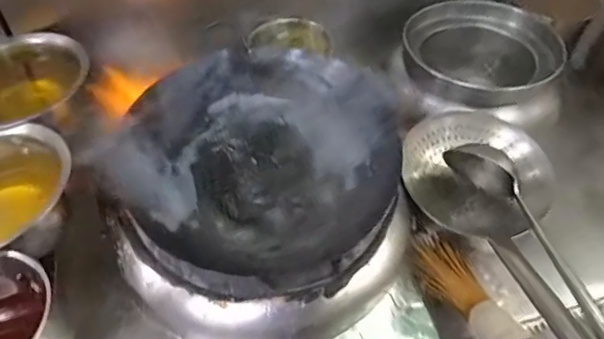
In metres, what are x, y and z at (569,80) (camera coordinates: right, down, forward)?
(0.634, -0.213, 1.152)

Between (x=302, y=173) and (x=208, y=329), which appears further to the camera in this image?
(x=302, y=173)

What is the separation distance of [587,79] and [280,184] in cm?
80.9

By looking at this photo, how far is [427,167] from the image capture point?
0.886m

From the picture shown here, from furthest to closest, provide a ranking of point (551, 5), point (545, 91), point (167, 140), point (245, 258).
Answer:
point (551, 5) > point (545, 91) > point (167, 140) > point (245, 258)

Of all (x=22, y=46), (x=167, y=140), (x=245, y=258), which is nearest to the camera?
(x=245, y=258)

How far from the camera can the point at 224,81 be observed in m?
0.844

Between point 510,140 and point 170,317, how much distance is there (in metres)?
0.677

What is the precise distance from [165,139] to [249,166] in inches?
5.98

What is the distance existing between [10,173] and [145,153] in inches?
11.73

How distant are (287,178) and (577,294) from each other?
0.447 meters

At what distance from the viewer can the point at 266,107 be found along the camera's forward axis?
0.849m

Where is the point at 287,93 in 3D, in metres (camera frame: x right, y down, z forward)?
(-0.027, -0.140, 0.846)

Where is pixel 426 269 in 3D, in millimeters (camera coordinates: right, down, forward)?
(203, 164, 780)

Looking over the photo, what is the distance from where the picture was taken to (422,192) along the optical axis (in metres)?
0.869

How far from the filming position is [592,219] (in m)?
0.910

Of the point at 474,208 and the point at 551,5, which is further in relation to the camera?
the point at 551,5

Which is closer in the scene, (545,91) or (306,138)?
(306,138)

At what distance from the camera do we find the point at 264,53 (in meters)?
0.869

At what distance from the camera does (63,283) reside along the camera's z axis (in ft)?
2.396

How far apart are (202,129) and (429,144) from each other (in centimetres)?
42.1

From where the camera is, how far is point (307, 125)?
0.814 m

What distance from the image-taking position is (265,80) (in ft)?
2.817
